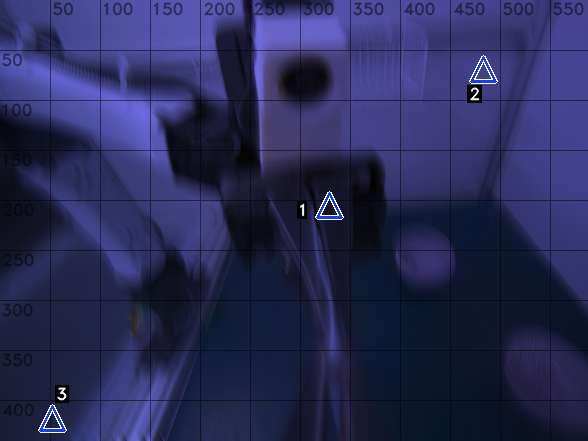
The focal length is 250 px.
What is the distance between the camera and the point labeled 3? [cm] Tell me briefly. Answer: Roughly 47.0 cm from the viewpoint.
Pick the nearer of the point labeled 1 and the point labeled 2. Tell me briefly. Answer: The point labeled 1 is in front.
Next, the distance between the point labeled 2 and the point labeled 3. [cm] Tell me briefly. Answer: The distance is about 101.6 cm.
